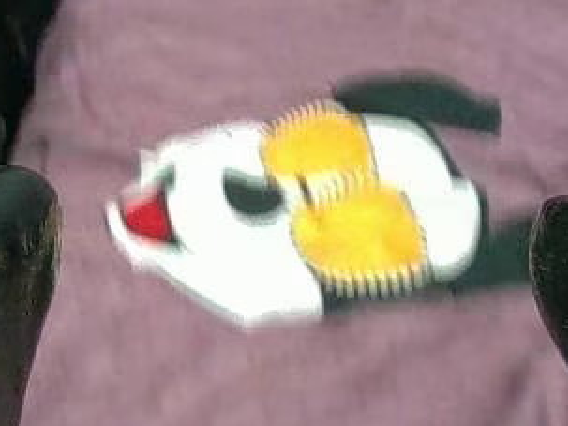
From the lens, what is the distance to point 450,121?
0.45 meters

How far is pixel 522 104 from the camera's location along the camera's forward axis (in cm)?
47.0

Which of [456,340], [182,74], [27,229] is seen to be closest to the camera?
[27,229]

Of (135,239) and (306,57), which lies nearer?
(135,239)

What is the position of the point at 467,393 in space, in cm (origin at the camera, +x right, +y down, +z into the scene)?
(6.4, 6.2, 27.2)

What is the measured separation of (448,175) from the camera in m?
0.41

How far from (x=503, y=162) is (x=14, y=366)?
369mm

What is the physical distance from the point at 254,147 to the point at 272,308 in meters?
0.13

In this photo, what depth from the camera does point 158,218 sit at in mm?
394

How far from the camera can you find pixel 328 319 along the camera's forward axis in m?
0.33

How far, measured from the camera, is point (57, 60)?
560 mm

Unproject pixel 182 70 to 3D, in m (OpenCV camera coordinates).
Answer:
(-0.070, -0.099, 0.518)

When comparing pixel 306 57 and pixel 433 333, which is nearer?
pixel 433 333

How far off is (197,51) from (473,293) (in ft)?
0.93

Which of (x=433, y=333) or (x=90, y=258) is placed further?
(x=90, y=258)

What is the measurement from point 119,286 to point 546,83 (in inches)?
11.98

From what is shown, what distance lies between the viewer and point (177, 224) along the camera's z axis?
39.1 cm

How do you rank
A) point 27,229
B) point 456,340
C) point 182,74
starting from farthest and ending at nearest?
point 182,74
point 456,340
point 27,229

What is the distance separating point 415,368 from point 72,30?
1.355 feet

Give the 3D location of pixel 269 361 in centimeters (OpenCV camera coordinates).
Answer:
(-0.6, 5.8, 30.5)

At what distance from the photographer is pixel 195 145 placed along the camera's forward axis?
1.460ft

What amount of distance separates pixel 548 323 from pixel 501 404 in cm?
17.2

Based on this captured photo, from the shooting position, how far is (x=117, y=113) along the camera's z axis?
0.48m
